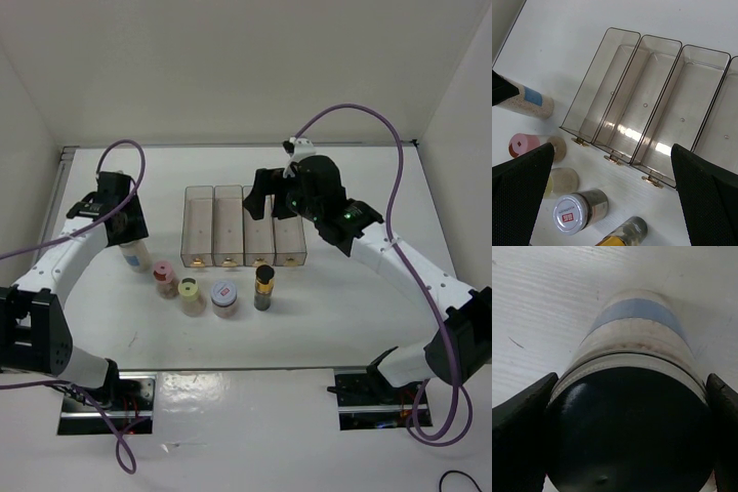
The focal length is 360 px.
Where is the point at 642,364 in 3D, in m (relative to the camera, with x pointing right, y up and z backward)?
(0.008, 0.001, -0.109)

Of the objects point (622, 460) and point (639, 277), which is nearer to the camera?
point (622, 460)

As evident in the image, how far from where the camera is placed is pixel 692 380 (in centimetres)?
11.6

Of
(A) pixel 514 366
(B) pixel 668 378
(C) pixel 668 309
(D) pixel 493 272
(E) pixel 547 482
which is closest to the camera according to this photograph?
(B) pixel 668 378

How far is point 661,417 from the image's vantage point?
0.108 m

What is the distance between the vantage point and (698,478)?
113 millimetres

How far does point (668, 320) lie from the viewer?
18.4 cm

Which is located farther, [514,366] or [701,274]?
[514,366]

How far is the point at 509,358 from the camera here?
27.0cm

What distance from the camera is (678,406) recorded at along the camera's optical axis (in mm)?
108

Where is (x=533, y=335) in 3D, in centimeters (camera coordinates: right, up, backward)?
(-5.8, 2.4, -26.3)

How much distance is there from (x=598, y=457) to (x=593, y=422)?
0.011m

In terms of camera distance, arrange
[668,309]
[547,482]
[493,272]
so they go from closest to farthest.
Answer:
1. [668,309]
2. [493,272]
3. [547,482]

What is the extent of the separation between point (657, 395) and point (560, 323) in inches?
6.46

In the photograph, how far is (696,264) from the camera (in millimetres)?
237

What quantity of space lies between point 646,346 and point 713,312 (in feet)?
0.457

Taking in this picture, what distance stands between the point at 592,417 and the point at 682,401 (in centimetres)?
2.7

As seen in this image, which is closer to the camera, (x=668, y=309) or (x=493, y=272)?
(x=668, y=309)

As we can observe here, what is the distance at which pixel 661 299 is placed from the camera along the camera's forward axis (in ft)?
0.782

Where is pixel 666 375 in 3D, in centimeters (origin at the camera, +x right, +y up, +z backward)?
(1.5, -0.2, -10.7)

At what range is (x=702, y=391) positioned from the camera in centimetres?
12.1

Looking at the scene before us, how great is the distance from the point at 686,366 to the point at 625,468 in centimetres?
4.1
